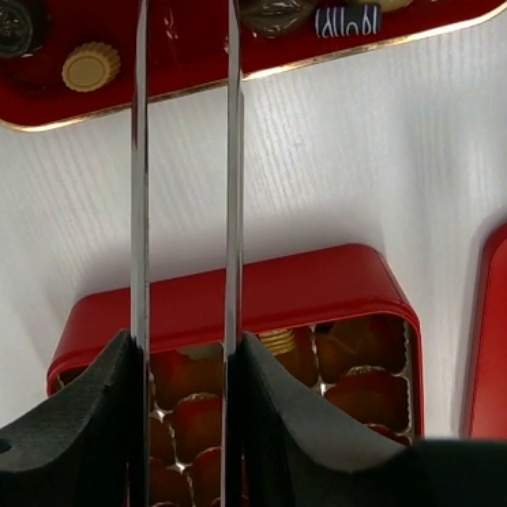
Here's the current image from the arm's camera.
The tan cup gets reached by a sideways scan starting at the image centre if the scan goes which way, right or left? left
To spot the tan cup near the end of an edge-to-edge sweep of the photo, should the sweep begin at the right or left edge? right
